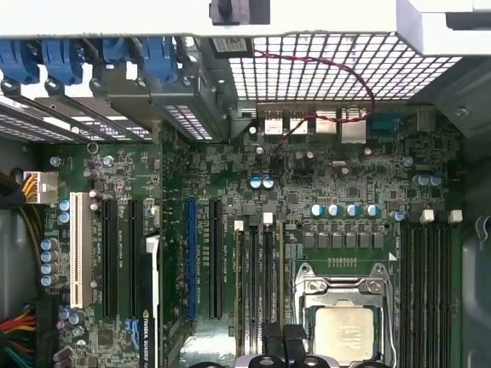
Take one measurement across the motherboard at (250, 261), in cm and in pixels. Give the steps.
Actual size ≈ 31.4 cm
Opposite edges: (45, 273), (459, 250)
Size in the image = √((459 − 45)² + (273 − 250)²) = 415 px
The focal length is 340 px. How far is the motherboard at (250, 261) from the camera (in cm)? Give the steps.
Depth = focal length × actual size ÷ size in the image = 340 × 31.4 ÷ 415 = 25.7 cm
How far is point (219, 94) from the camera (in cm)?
20.1
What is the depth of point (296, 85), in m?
0.194
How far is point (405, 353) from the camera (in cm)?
25.4
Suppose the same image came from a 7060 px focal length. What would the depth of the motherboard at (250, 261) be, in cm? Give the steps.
Depth = focal length × actual size ÷ size in the image = 7060 × 31.4 ÷ 415 = 534.2 cm
